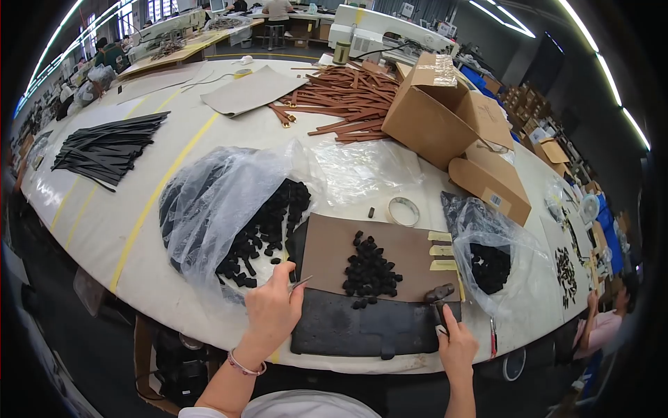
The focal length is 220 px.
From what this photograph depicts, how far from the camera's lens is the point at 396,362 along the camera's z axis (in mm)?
310

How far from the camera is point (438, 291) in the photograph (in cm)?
35.5

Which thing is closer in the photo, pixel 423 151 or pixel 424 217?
pixel 424 217

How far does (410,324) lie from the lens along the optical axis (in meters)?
0.342

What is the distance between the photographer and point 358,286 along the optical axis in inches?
14.22

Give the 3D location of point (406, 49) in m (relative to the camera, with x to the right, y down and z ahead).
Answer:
(0.549, -1.137, 1.139)

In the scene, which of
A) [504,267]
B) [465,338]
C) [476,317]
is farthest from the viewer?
[504,267]

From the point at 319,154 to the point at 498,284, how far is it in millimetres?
622

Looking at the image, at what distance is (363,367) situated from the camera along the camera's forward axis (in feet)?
0.990

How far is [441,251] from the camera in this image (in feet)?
1.431

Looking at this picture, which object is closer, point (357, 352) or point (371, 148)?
point (357, 352)

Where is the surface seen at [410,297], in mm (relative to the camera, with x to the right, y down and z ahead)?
(157, 170, 369)

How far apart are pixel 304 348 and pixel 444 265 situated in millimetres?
341

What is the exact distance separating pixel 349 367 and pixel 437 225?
39.6cm

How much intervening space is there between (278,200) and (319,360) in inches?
12.59

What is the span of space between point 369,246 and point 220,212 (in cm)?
27.6

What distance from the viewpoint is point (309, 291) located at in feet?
1.157

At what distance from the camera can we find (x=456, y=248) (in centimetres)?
39.9

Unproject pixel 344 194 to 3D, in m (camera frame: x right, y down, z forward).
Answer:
(0.035, -0.034, 0.482)

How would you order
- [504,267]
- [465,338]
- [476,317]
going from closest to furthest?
[465,338] → [476,317] → [504,267]

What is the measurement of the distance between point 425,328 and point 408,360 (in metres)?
0.073

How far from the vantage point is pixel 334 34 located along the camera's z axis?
1081 mm

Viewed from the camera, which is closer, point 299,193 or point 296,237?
point 296,237
